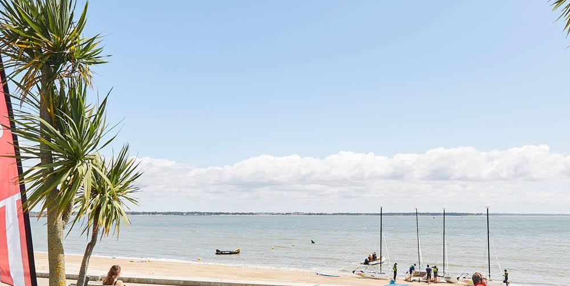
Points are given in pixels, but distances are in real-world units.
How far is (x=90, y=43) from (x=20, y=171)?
5.98ft

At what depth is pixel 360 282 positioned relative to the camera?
2178cm

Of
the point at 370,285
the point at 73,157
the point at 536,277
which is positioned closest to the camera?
the point at 73,157

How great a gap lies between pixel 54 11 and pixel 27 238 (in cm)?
280

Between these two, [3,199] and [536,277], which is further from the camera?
[536,277]

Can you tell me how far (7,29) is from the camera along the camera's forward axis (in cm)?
649

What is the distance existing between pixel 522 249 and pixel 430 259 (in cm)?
1299

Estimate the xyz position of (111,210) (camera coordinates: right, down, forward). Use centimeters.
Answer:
(-215, 88, 643)

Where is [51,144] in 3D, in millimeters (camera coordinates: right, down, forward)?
(-2636, 39, 6008)

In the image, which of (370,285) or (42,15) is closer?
(42,15)

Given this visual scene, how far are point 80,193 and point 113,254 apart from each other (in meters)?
40.9

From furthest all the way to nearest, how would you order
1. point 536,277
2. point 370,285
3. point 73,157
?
point 536,277 → point 370,285 → point 73,157

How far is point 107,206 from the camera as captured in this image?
250 inches

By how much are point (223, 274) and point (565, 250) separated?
127 feet

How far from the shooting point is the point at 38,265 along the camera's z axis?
21991mm

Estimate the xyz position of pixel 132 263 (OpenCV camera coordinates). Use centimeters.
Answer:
(-969, 791, 3270)

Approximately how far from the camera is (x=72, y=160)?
616 cm

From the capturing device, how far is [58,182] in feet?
19.5

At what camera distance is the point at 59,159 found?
6.19 m

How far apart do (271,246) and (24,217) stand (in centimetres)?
5326

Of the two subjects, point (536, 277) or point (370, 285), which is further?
point (536, 277)

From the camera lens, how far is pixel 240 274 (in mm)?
25085

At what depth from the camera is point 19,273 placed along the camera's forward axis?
20.7ft
